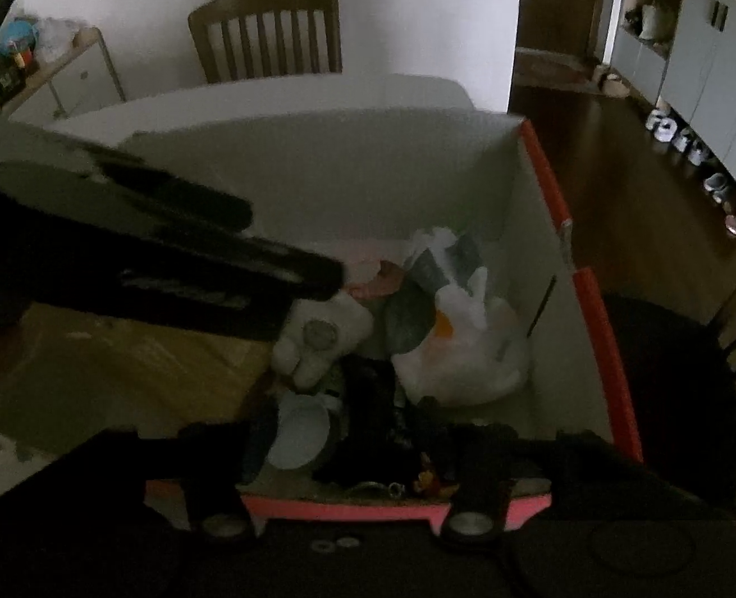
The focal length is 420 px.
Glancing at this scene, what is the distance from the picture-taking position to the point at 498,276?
0.934 ft

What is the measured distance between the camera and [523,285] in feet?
0.787

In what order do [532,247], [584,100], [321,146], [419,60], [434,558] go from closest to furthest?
[434,558], [532,247], [321,146], [419,60], [584,100]

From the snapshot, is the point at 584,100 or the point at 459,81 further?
the point at 584,100

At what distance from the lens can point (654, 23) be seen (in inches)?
64.23

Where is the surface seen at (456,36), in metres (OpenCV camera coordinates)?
(0.265, -0.763, 1.029)

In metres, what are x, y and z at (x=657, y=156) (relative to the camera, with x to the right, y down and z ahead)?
(1.470, -0.724, 1.655)

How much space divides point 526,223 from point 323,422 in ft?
0.520

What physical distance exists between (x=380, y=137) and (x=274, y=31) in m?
1.049

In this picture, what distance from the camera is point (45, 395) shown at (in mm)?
175

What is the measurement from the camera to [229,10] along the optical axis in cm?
92.1

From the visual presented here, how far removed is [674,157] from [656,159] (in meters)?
0.157

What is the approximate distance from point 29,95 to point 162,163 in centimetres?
93.7

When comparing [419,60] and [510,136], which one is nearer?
[510,136]

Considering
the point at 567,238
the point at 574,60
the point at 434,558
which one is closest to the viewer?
the point at 434,558

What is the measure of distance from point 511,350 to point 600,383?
7.3cm

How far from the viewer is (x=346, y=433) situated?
0.200 m

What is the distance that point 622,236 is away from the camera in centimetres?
134.7

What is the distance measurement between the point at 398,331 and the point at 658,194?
6.112 feet

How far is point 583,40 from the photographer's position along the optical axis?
7.192 feet

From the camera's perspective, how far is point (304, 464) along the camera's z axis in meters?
0.188

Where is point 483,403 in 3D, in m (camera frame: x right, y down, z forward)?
(0.059, 0.053, 0.203)

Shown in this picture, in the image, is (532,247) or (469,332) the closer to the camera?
(469,332)
